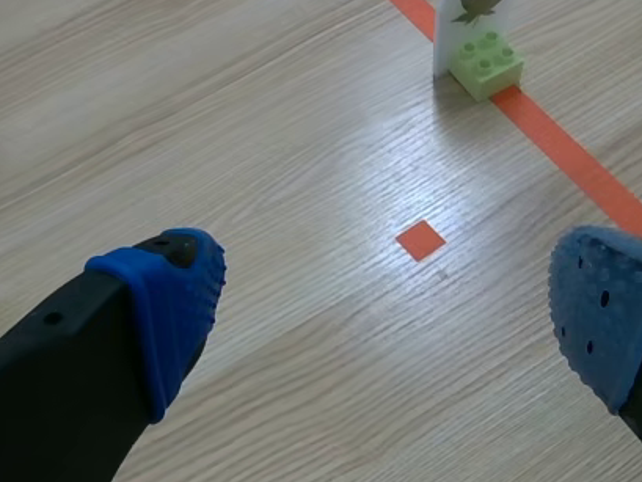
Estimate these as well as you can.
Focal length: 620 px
**Question:** Could you estimate how far point [190, 459] is from the camera?
(A) 18 centimeters
(B) 30 centimeters
(C) 10 centimeters
**Answer:** B

**Question:** Find the depth of point [476, 206].
(A) 34 centimeters
(B) 17 centimeters
(C) 70 centimeters
**Answer:** A

**Question:** Determine the distance from point [476, 206] to point [79, 259].
(A) 2 centimeters
(B) 23 centimeters
(C) 5 centimeters
(D) 11 centimeters
**Answer:** B

**Question:** Is point [27, 110] farther from the camera than point [222, 308], or is it the other way around?
(A) point [27, 110]
(B) point [222, 308]
**Answer:** A

**Question:** Estimate the extra distance from the camera to point [211, 80] compared with point [424, 222].
(A) 15 centimeters
(B) 28 centimeters
(C) 8 centimeters
**Answer:** C

**Question:** Could you estimate how far point [79, 259] is from the camera?
(A) 37 centimeters
(B) 73 centimeters
(C) 18 centimeters
(D) 9 centimeters
**Answer:** A

